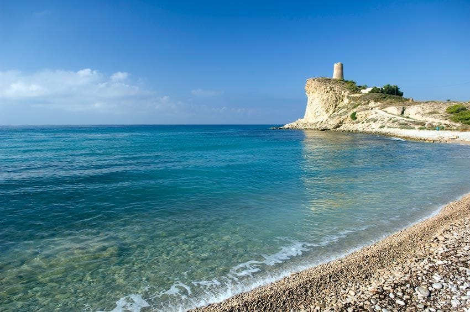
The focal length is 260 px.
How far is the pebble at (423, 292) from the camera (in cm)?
533.6
